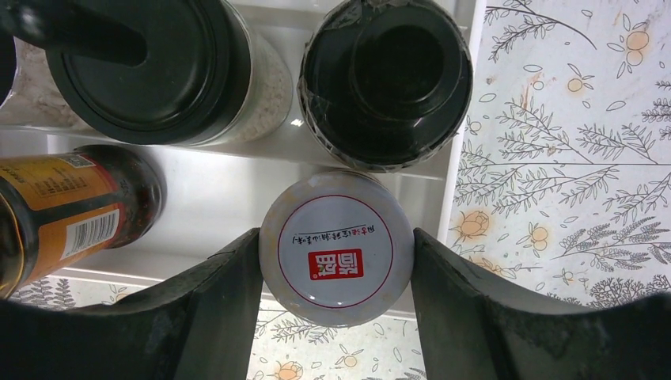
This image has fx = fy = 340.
(1) Does the white-lidded jar located at <336, 239> fit in 0.1 meters of space side to side?
Solution: yes
(2) which is deeper the black-lidded jar located at <385, 81> or the white-lidded jar located at <336, 239>
Solution: white-lidded jar
(3) Find the distance between the black-lidded jar located at <385, 81> and the white-lidded jar located at <336, 239>. Use meters. Just the number.
Solution: 0.065
